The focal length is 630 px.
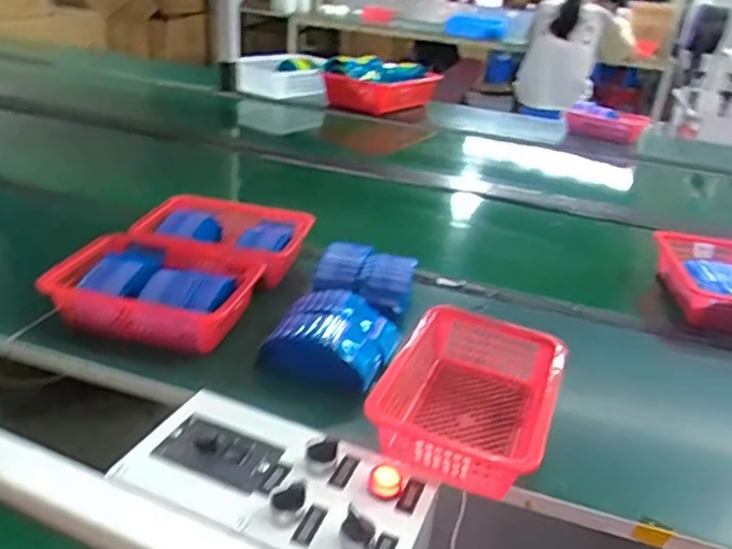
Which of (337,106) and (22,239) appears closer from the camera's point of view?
(22,239)

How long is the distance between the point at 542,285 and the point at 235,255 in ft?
2.82

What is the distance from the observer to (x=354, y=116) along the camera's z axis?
195.0 cm

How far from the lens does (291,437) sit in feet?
1.87

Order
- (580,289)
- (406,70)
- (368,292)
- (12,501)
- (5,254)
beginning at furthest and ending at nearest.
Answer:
1. (406,70)
2. (580,289)
3. (5,254)
4. (368,292)
5. (12,501)

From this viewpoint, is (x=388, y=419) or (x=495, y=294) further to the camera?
(x=495, y=294)

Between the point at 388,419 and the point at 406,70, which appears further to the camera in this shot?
the point at 406,70

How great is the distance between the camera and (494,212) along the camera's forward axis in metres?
1.31

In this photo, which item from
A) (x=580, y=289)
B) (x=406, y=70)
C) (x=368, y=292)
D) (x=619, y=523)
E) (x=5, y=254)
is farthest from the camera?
(x=406, y=70)

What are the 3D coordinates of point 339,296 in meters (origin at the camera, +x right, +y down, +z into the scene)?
(-0.032, 0.027, 0.768)

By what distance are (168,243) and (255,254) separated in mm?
112

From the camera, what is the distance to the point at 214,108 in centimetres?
200.6

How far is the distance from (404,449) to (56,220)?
105.9 centimetres

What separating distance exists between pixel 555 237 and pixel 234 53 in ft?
3.84

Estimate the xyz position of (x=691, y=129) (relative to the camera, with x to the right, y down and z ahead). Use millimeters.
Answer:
(1148, -510, 2229)

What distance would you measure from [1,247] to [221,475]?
3.118ft

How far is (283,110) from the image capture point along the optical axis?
2.05 metres

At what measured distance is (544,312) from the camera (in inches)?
35.97

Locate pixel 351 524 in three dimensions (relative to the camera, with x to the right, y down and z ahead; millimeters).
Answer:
(-11, 183, 463)

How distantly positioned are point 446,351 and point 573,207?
71.8 centimetres

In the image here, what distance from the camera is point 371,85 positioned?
1867mm

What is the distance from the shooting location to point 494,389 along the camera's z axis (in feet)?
2.33

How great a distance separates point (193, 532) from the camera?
0.47 m
